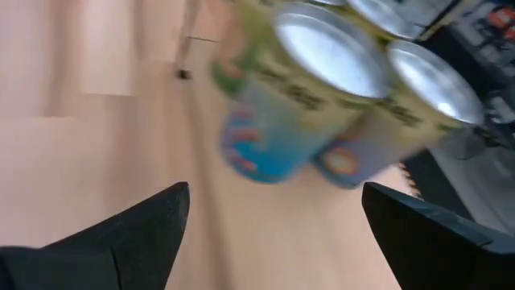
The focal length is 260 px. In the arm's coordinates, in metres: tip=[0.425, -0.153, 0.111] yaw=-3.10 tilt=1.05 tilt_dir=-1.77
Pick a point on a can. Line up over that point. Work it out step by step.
Can: pixel (317, 81)
Where the gripper would land: (227, 241)
Error right in the image ≈ 0.011 m
Error up in the image ≈ 0.049 m
Image right, in the arm's axes = (cos(yaw), sin(yaw)) = (cos(-3.10), sin(-3.10)) = (-0.999, -0.042)
Image up, in the arm's axes = (-sin(yaw), cos(yaw)) = (0.042, -0.999)
Move = error right × image right + error up × image up = 0.011 × (-0.999, -0.042) + 0.049 × (0.042, -0.999) = (-0.009, -0.049) m
Target = tip + move = (0.425, -0.153) + (-0.009, -0.049) = (0.416, -0.202) m
Distance to move = √((-0.009)² + (-0.049)²) = 0.050 m
Lined up before the move (within 0.02 m)? 0.050 ≥ 0.02, so no
